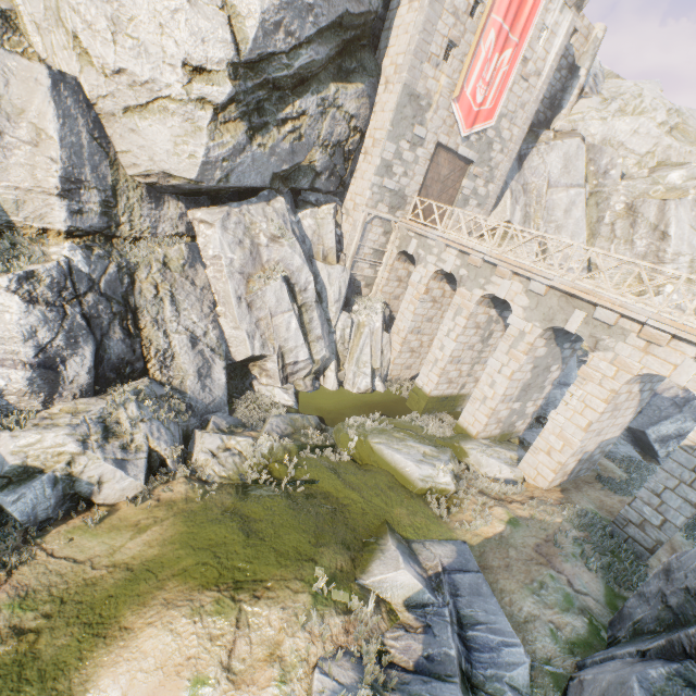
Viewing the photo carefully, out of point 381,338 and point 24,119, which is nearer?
point 24,119

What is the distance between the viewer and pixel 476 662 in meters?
6.87

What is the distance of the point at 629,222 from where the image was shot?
77.8ft

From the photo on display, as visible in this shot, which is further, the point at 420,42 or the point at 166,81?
the point at 420,42

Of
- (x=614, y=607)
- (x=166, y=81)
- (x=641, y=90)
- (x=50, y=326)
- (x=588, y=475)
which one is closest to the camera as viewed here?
(x=614, y=607)

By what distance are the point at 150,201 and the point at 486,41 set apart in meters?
16.5

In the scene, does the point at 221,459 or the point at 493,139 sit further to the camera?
the point at 493,139

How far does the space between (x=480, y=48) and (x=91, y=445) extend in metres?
21.8

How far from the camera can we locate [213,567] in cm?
754

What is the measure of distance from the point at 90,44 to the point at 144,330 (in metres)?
9.05

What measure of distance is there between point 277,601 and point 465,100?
830 inches

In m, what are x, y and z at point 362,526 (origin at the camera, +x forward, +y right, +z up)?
(9.41, 0.40, -4.84)

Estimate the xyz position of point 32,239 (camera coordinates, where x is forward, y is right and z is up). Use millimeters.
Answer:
(9961, -9043, 3097)

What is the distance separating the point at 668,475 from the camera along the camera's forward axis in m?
9.59

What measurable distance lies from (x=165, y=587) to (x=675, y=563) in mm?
10785

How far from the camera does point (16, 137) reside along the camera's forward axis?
1011 centimetres

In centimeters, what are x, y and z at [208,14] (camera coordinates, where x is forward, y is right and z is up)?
(1089, -437, 1043)

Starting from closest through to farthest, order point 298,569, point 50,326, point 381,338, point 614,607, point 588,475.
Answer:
point 298,569, point 614,607, point 50,326, point 588,475, point 381,338

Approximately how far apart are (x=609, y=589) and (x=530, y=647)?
3341mm

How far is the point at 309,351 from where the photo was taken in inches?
632

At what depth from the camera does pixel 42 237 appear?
1016cm

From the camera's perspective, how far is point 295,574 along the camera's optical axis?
7.48 meters

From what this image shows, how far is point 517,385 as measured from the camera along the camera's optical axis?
45.8ft
